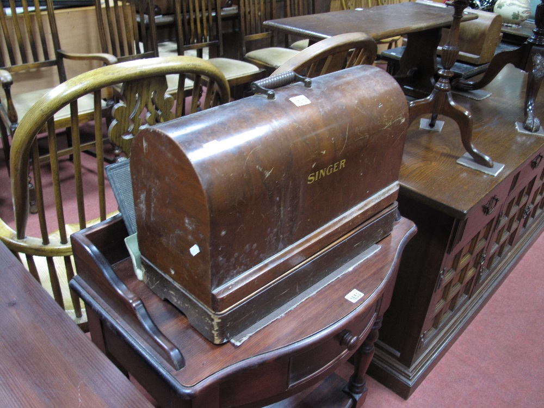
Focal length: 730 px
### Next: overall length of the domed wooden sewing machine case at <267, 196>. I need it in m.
0.53 m

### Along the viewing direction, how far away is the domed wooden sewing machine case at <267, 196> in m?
1.19 m

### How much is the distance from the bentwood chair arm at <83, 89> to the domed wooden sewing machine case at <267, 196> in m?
0.39 m

